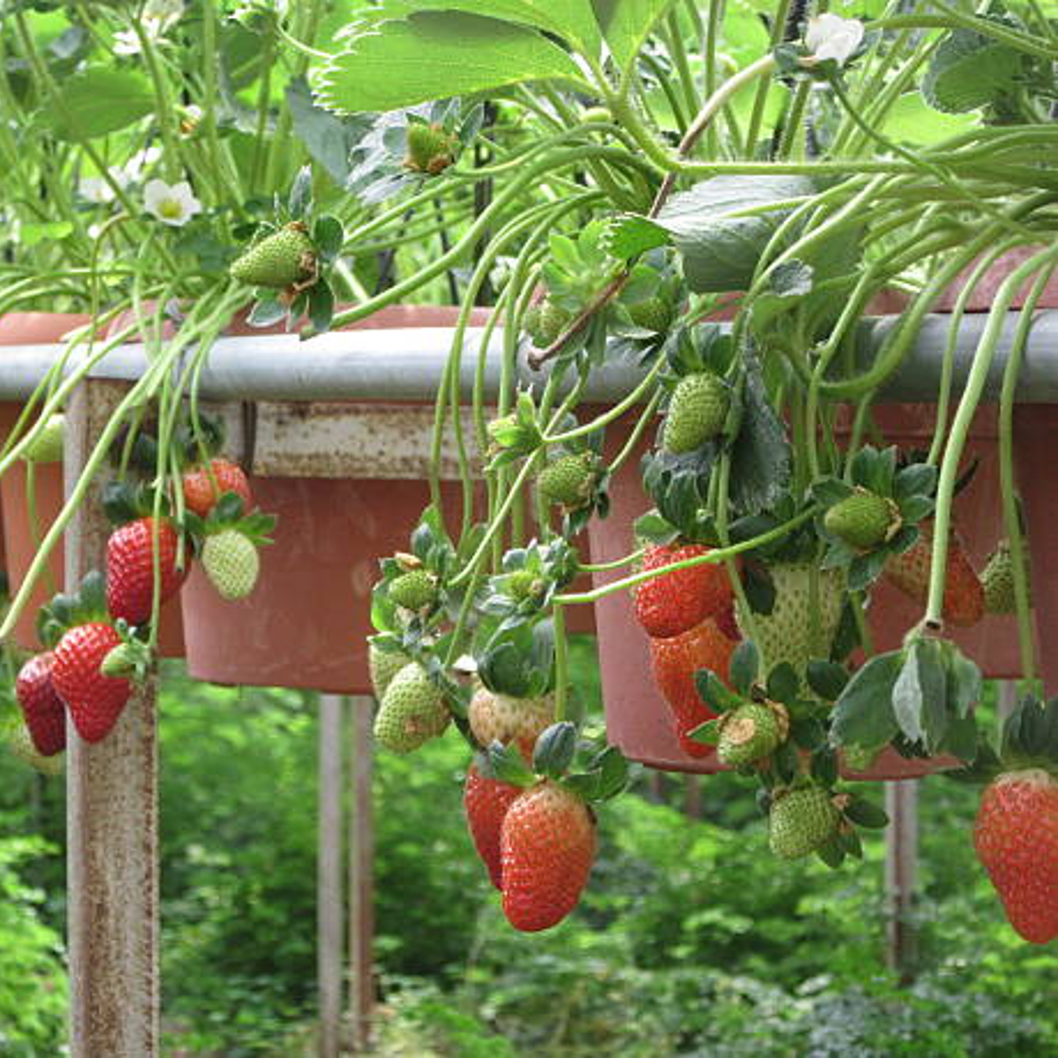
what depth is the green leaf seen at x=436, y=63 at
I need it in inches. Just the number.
31.8
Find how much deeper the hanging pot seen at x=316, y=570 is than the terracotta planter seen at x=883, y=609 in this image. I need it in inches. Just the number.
8.8
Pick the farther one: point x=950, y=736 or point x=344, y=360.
point x=344, y=360
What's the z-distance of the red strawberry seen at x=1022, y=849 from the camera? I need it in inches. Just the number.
29.3
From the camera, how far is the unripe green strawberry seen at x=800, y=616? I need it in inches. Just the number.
31.0
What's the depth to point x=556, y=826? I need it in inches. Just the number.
31.6
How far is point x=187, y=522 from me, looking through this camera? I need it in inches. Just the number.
40.4
